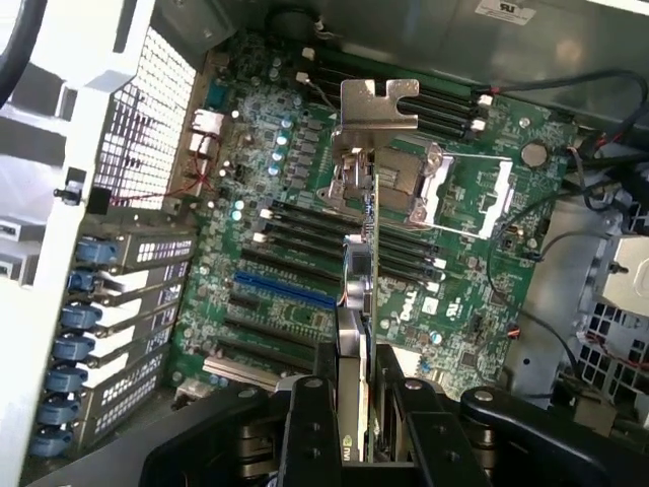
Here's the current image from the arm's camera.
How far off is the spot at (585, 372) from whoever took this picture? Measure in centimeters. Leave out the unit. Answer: 32.4
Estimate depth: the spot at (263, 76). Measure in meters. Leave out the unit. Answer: 0.341
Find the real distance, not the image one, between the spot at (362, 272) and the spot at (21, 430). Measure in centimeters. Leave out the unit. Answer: 19.9
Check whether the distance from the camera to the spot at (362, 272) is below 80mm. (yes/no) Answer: no
